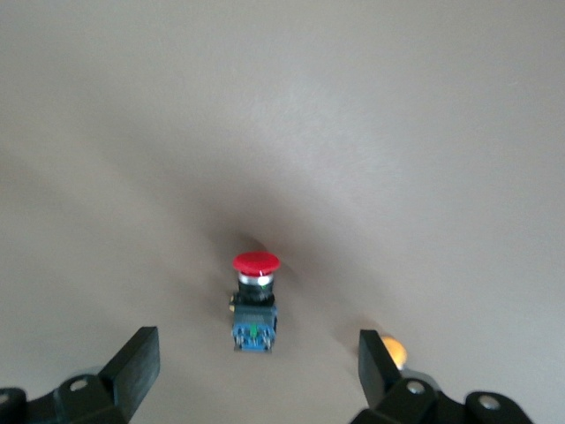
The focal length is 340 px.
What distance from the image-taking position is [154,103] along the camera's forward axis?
277 mm

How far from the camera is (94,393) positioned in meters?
0.103

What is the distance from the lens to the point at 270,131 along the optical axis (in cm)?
27.9

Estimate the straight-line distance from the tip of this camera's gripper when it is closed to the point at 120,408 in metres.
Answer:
0.067

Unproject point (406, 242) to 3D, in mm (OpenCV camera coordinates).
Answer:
(104, 25, 290)

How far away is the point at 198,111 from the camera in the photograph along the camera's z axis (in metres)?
0.277

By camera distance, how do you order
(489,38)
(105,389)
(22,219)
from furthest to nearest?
1. (22,219)
2. (489,38)
3. (105,389)

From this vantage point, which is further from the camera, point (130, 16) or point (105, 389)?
point (130, 16)

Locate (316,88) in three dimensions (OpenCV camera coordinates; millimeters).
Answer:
(25, -100, 273)

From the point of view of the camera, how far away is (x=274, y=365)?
0.309m

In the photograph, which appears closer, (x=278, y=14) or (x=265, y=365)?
(x=278, y=14)

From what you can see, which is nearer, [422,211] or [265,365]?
[422,211]

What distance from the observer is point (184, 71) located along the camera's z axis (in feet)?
0.895

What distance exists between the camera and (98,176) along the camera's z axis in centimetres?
28.6

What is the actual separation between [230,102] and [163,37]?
73 mm

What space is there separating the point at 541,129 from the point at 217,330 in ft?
1.054

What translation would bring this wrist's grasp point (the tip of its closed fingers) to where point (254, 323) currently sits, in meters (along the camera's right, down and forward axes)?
(-0.013, 0.029, 0.112)

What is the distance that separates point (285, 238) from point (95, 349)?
0.662 ft

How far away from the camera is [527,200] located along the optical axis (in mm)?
283

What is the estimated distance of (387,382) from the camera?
4.46 inches

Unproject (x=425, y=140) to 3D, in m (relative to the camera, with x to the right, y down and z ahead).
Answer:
(0.115, -0.059, 0.278)

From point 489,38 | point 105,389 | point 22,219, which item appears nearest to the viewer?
point 105,389

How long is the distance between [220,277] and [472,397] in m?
0.227

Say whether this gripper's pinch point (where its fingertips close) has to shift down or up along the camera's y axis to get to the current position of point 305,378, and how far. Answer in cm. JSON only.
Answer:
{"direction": "down", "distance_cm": 9.1}

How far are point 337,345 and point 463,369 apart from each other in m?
0.116

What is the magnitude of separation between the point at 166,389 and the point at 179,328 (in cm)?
6.3

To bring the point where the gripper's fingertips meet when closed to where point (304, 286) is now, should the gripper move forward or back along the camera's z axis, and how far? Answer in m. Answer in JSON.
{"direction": "forward", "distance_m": 0.134}
